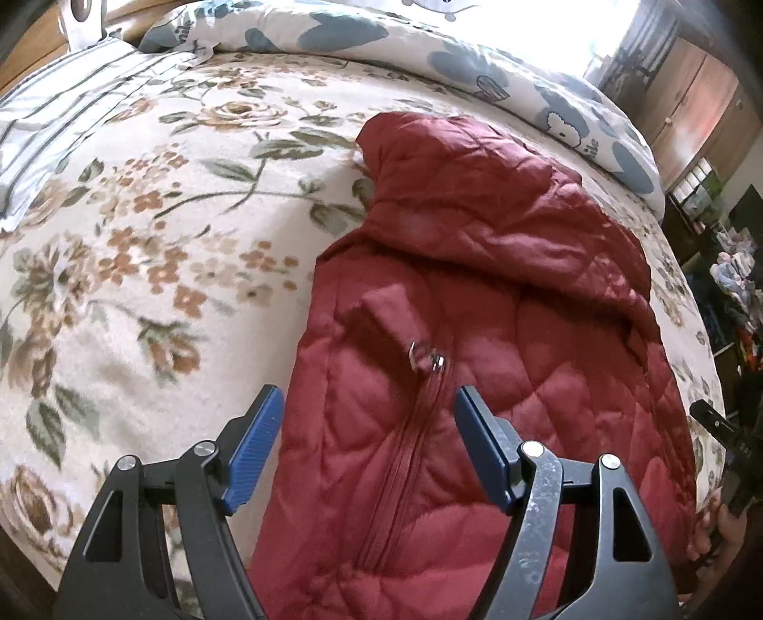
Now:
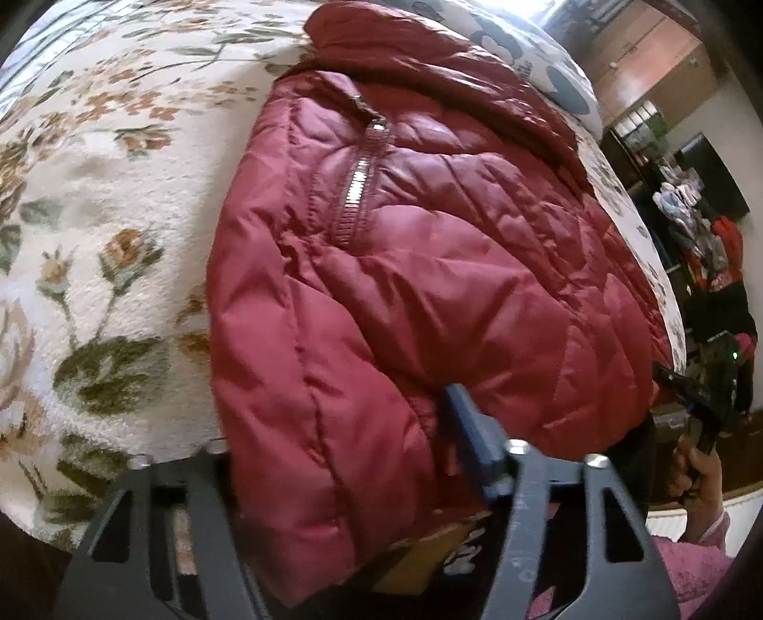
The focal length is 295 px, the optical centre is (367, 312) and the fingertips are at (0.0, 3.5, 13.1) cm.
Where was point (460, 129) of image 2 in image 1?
[529, 344]
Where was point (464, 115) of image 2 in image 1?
[537, 308]
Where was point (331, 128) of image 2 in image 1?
[373, 416]
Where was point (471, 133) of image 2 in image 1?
[541, 346]
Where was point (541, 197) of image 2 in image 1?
[600, 411]
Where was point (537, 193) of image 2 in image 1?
[596, 408]
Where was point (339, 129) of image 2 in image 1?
[383, 411]
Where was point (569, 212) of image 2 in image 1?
[626, 415]
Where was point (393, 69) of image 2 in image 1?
[460, 259]
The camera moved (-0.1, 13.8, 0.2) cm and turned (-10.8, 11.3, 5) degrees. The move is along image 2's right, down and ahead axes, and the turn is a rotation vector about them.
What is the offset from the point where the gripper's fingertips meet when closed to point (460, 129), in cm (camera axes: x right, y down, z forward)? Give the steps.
Same point in image 1: (529, 344)
Lens distortion: too large to triangulate
Estimated depth: about 21.6 cm
Right of the camera: about 8.3 cm
Down from the camera: about -16.3 cm
From the fingertips = (right, down, depth) - fingertips = (8.3, -16.3, 21.6) - (0.0, 3.5, 13.1) = (8.3, -19.8, 8.5) cm
Between the fingers? no
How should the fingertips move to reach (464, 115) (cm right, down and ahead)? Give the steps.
Same point in image 1: (537, 308)
Lens distortion: too large to triangulate
Estimated depth: about 23.1 cm
Right of the camera: about 9.6 cm
Down from the camera: about -19.4 cm
From the fingertips = (right, down, depth) - fingertips = (9.6, -19.4, 23.1) - (0.0, 3.5, 13.1) = (9.6, -22.9, 10.0) cm
Between the fingers? no
